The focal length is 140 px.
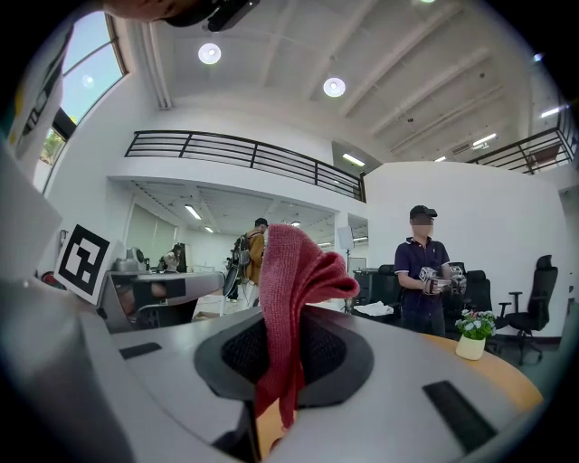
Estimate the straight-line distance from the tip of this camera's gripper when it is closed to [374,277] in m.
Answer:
2.68

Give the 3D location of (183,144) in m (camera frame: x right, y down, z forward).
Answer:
(-2.259, -2.071, 2.230)

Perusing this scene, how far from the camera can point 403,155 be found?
188.35 inches

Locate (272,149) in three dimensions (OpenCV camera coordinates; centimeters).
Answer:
(-31.9, -211.7, 292.2)

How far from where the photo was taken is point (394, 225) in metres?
2.60

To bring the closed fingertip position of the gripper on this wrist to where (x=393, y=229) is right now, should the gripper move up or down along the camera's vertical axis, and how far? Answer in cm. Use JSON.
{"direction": "up", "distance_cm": 26.0}

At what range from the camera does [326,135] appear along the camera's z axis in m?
3.63

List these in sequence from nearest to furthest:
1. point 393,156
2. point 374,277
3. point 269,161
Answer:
point 374,277, point 269,161, point 393,156

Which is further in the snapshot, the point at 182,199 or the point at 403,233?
the point at 182,199

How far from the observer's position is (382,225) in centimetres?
292.7

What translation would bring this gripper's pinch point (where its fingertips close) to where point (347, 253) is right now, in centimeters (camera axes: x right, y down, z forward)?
(113.8, 22.8, 227.3)

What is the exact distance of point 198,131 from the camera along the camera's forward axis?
2.33 m

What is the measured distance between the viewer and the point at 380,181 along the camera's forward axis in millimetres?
3037

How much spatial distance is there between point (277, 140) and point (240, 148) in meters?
1.05

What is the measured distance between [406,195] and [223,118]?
4743 mm

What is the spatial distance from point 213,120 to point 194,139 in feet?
2.86

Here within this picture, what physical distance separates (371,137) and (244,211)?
589.8 centimetres

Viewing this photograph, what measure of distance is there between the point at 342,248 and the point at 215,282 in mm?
2509

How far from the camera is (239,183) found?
2426mm

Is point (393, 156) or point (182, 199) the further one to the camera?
point (393, 156)

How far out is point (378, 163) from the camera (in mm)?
4509

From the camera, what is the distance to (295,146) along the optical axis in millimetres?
3258

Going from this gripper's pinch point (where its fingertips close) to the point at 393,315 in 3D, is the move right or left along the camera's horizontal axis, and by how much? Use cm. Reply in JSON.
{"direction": "right", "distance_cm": 148.8}

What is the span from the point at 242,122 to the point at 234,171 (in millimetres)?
1746

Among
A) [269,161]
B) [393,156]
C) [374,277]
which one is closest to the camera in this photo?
[374,277]

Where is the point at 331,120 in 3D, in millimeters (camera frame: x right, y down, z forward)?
(1561, -4054, 3730)

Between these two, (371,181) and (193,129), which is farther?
(371,181)
